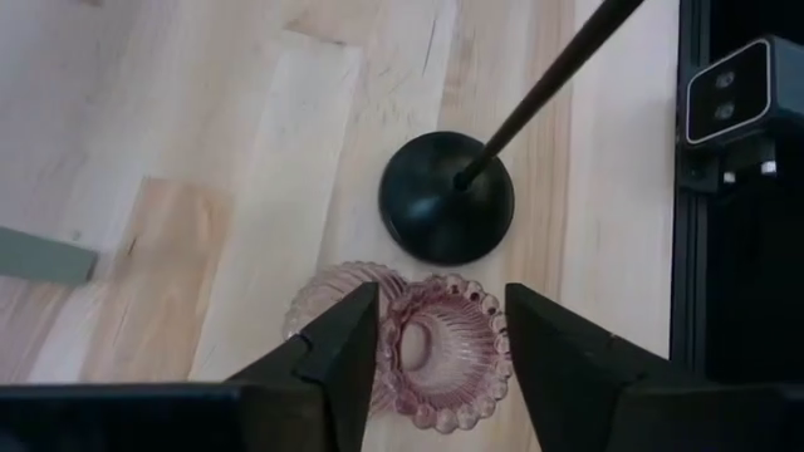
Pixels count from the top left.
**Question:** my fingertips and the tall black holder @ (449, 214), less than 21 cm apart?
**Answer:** Yes

